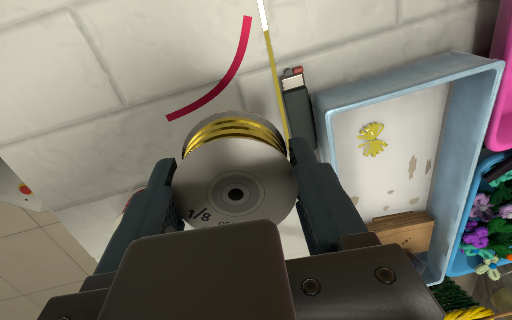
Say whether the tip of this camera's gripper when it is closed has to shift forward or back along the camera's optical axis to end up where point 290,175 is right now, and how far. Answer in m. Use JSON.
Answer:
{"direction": "back", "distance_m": 0.026}

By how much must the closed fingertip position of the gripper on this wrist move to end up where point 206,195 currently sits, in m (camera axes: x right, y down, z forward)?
(-0.013, 0.013, -0.024)

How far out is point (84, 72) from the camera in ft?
0.694

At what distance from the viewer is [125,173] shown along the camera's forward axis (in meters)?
0.262

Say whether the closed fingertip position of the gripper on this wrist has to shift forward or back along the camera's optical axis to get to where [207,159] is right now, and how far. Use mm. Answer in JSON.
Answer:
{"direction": "back", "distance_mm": 34}

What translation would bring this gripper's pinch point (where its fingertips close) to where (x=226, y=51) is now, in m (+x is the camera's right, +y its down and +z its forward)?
(-0.011, -0.089, 0.054)

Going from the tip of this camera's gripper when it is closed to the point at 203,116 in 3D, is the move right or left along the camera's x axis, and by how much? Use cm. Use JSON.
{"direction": "left", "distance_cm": 3.4}

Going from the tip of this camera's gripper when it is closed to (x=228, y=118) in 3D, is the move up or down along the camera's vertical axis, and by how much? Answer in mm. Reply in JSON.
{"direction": "up", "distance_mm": 27}

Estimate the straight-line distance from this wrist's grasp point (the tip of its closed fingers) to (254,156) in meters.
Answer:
0.036

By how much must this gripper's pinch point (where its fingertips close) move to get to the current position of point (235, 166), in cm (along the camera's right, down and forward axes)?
(0.2, -0.2, -3.1)

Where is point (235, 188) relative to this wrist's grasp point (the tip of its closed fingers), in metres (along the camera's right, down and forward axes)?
(0.001, 0.011, -0.012)

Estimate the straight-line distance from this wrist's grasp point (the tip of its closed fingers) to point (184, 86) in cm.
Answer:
10.3

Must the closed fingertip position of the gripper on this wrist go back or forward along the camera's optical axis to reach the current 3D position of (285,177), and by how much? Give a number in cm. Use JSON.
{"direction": "back", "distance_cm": 2.6}

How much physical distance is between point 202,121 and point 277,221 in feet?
0.224

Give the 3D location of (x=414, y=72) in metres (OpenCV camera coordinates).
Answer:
(0.121, -0.067, 0.207)

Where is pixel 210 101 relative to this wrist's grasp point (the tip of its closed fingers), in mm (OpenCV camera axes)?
(-27, -54, 73)

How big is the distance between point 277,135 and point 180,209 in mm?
67

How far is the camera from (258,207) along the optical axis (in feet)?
0.461

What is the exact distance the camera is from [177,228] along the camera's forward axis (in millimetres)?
134

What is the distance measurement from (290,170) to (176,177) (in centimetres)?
5.4
